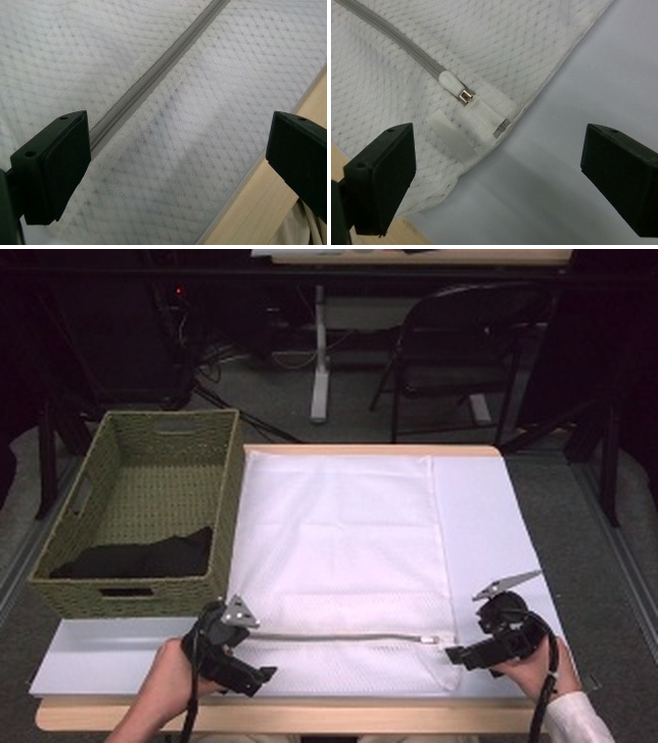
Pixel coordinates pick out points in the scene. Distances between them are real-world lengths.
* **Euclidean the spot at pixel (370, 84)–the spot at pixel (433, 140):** 3 inches
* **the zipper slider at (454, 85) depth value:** 6 inches
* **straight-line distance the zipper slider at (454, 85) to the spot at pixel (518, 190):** 3 inches
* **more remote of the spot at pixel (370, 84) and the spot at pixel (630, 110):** the spot at pixel (370, 84)
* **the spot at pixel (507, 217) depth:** 6 inches
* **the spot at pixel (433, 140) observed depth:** 6 inches
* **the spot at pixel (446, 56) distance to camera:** 6 inches
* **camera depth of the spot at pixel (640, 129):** 5 inches
